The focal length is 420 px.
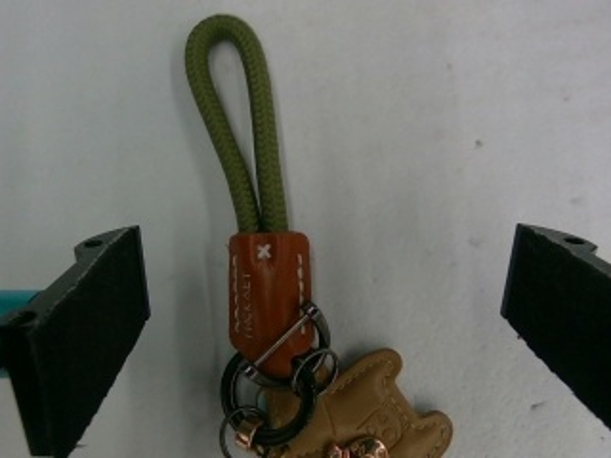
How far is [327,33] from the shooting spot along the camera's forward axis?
13.2 centimetres

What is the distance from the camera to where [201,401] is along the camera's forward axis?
0.118 meters

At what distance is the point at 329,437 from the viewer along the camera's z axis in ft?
0.378

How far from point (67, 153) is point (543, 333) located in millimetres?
130

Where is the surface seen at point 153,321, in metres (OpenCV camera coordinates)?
(-0.044, 0.027, 0.118)

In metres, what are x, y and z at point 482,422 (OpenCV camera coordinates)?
(0.054, 0.059, 0.130)

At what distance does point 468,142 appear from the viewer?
0.447 feet

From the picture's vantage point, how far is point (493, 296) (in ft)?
0.438

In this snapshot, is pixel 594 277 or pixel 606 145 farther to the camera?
pixel 606 145

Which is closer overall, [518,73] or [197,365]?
[197,365]

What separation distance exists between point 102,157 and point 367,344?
97 millimetres

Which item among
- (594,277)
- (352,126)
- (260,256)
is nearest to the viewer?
(594,277)

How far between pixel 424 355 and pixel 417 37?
10.1 centimetres

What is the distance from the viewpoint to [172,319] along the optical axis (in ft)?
0.390

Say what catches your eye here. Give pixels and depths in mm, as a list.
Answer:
- keychain (268, 287): 109 mm
- tan leather charm (363, 409): 119 mm

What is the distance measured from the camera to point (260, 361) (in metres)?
0.108

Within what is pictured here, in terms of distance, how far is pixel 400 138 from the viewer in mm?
133

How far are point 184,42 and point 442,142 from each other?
0.086 m
